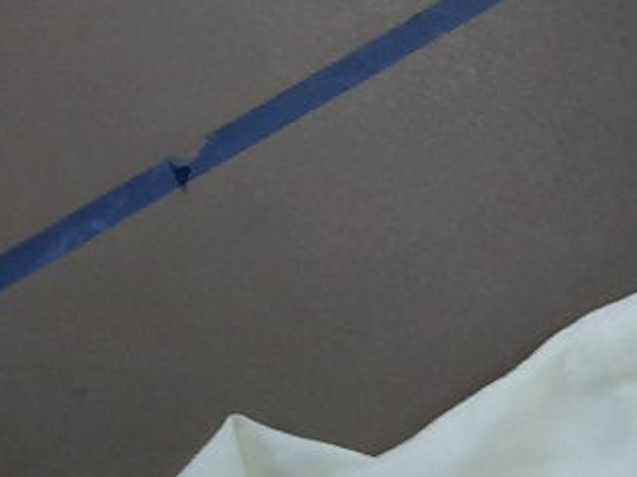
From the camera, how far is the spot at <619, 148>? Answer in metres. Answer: roughly 0.23 meters
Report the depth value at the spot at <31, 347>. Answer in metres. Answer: roughly 0.24 meters
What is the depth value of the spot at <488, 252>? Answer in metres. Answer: roughly 0.23 meters
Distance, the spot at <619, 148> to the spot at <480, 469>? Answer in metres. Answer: roughly 0.09 meters
